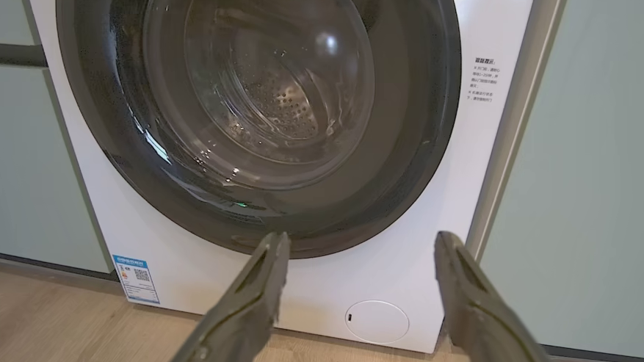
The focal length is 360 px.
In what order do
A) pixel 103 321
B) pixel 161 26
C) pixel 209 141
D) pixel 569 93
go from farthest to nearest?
pixel 103 321
pixel 209 141
pixel 161 26
pixel 569 93

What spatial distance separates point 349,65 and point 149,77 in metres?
0.263

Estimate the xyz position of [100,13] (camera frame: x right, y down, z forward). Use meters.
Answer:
(-0.256, -0.194, 0.438)

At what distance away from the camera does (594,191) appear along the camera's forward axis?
1.485ft

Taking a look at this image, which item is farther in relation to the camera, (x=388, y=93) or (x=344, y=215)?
(x=344, y=215)

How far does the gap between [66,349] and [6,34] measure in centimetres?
52.9

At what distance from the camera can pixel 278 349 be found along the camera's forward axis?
26.59 inches

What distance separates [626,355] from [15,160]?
1099mm

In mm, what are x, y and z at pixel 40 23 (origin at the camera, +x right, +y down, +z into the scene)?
(-361, -201, 485)

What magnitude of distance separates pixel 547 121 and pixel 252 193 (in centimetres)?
40.2

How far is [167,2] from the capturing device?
0.442 metres

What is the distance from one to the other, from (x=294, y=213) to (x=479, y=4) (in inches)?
13.44

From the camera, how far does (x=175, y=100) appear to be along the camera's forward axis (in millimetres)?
510

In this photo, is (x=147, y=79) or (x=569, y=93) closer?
(x=569, y=93)

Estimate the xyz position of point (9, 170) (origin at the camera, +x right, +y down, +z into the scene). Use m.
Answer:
(-0.526, -0.017, 0.644)

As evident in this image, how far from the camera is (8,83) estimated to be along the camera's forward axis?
0.556m

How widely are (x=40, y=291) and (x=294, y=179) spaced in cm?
67.0

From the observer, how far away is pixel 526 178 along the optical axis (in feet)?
1.512

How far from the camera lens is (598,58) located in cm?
38.1

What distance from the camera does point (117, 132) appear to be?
0.513 metres

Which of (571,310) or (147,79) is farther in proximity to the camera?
(571,310)

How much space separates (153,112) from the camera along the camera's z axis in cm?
51.2

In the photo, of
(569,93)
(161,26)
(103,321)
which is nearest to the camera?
(569,93)
